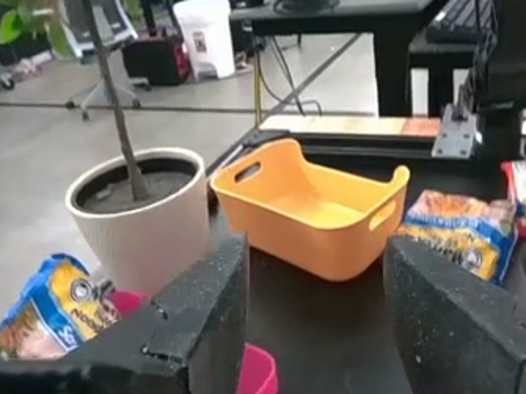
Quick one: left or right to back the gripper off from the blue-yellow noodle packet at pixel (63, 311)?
right

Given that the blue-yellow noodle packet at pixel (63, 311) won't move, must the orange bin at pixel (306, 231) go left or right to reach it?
left

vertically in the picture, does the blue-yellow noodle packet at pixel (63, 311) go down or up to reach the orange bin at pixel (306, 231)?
up

